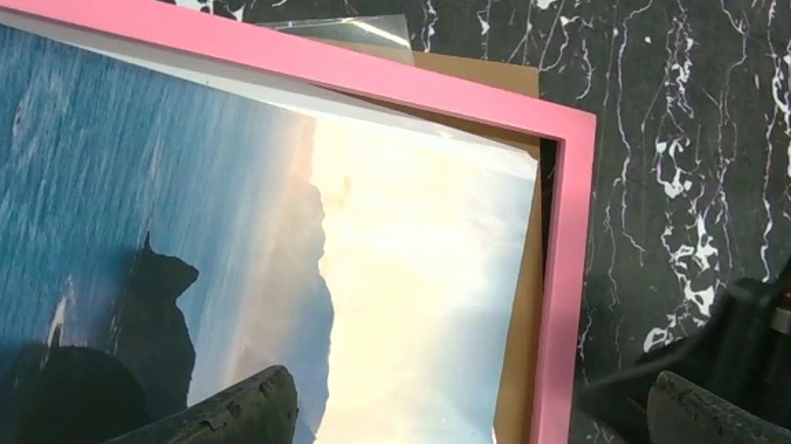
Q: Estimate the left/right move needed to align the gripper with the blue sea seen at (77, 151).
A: Estimate: 19.0 centimeters to the left.
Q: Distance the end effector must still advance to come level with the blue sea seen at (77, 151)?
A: Close to 15.5 centimeters.
